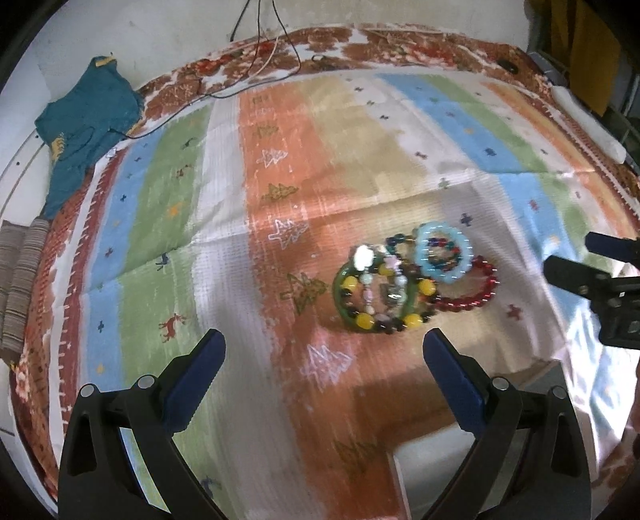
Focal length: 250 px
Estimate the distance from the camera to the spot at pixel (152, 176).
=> approx. 32.1 cm
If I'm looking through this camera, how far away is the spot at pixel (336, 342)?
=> approx. 19.5 cm
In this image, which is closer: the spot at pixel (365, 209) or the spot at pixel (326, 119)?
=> the spot at pixel (365, 209)
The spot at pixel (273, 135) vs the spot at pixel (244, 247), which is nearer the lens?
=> the spot at pixel (244, 247)
